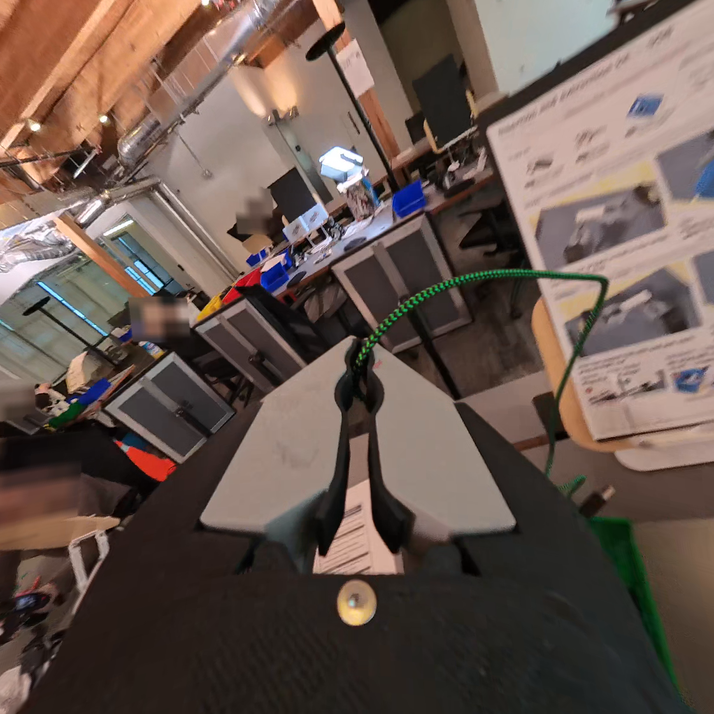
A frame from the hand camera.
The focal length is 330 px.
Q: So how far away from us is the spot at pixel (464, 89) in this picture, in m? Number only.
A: 2.284
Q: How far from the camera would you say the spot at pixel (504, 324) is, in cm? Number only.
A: 204.5
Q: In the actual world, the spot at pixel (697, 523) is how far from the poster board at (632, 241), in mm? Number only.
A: 370
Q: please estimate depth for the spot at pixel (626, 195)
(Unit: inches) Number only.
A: 15.2
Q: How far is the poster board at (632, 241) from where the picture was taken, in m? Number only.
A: 0.387
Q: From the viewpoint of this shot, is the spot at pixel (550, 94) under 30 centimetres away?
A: no
